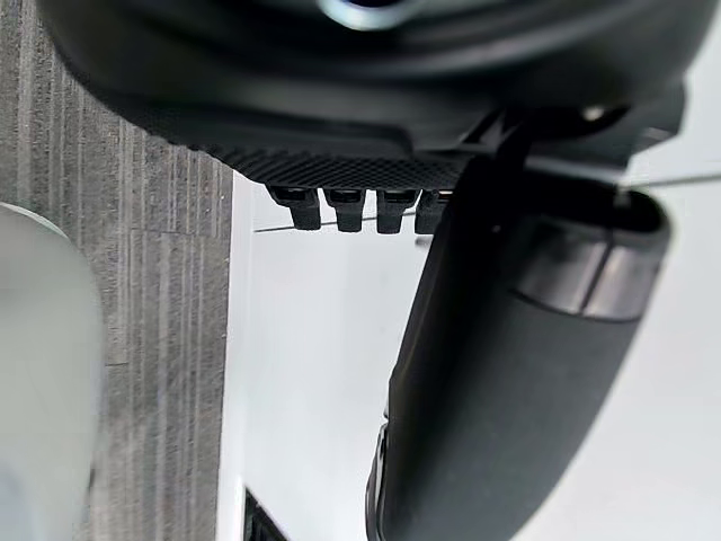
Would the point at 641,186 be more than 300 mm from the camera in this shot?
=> No.
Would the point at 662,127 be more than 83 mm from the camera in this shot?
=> No.
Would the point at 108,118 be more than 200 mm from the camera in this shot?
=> Yes.
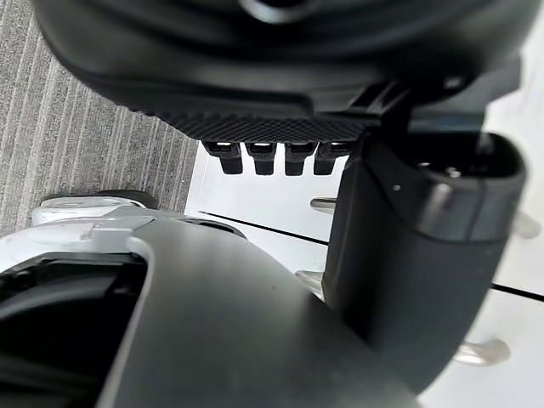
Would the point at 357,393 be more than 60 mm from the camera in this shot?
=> No.
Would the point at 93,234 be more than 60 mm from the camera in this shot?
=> Yes.
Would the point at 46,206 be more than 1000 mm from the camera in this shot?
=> No.
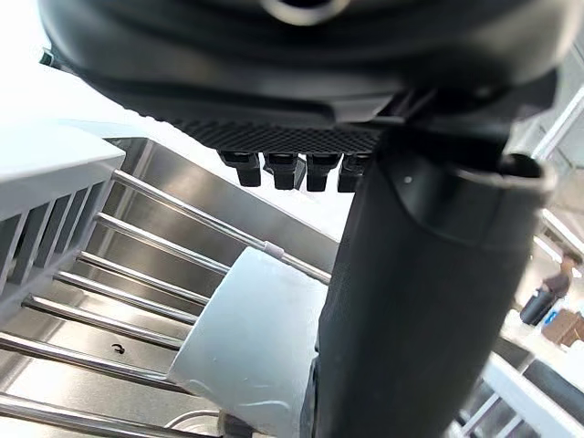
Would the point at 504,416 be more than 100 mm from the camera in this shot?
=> Yes.
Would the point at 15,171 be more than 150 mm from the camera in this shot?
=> No.
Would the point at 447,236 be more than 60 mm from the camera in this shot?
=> No.
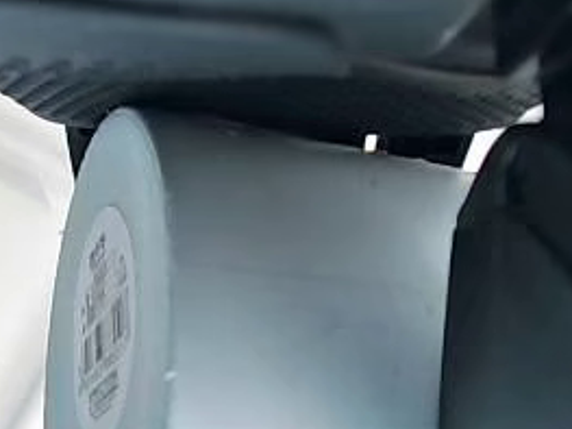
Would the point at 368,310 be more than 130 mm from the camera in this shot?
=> No.
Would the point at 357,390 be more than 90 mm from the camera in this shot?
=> No.
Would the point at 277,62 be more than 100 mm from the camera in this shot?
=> No.
